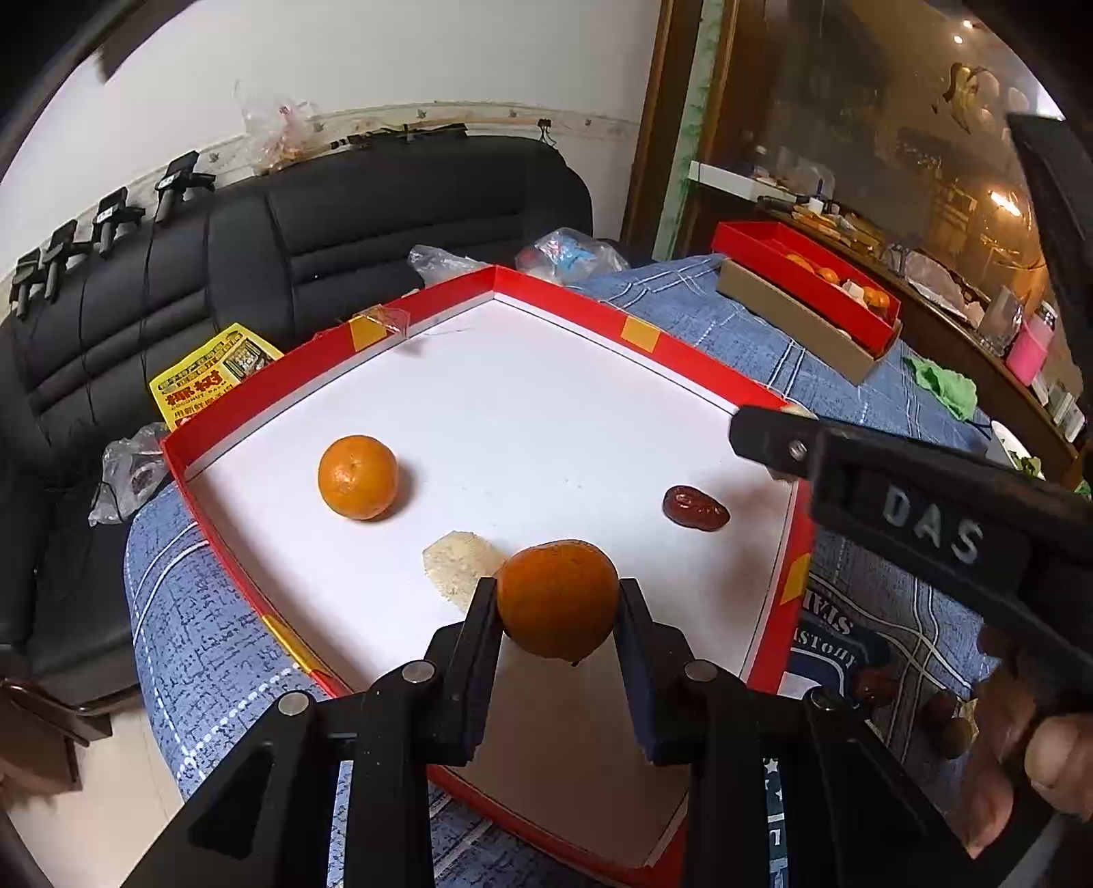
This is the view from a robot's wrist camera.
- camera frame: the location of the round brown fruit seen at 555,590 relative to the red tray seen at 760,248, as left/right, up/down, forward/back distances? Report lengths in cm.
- 23 centimeters left, 29 centimeters down and 27 centimeters back
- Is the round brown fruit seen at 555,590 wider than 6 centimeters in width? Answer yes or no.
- no
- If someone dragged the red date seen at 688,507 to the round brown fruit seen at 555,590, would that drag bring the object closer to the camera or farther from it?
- closer
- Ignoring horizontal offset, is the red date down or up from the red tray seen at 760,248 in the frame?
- down
